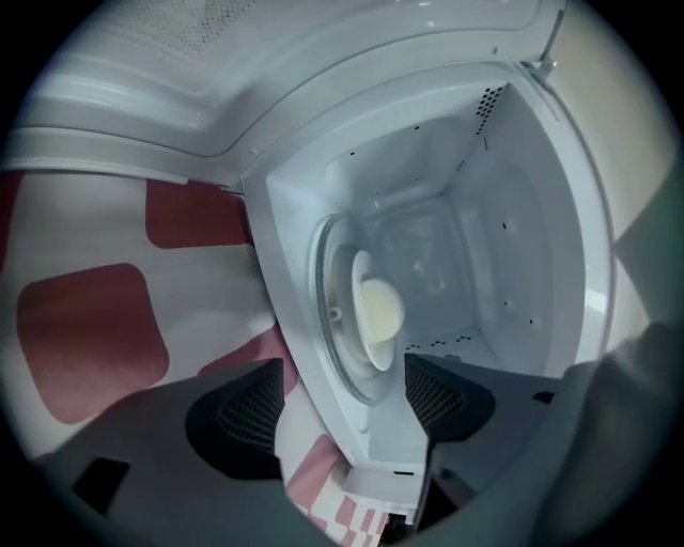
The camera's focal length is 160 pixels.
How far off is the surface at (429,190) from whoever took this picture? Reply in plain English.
Seen from the camera, the surface at (429,190) lies at a depth of 24.2 centimeters.
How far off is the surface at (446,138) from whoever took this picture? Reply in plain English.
Seen from the camera, the surface at (446,138) lies at a depth of 10.9 centimeters.
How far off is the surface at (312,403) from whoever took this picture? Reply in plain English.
Seen from the camera, the surface at (312,403) lies at a depth of 13.7 centimeters.
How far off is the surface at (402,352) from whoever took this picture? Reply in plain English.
Seen from the camera, the surface at (402,352) lies at a depth of 28.9 centimeters.
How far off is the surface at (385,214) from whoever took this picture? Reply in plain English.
Seen from the camera, the surface at (385,214) lies at a depth of 29.9 centimeters.
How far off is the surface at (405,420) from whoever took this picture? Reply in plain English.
Seen from the camera, the surface at (405,420) lies at a depth of 15.1 centimeters.
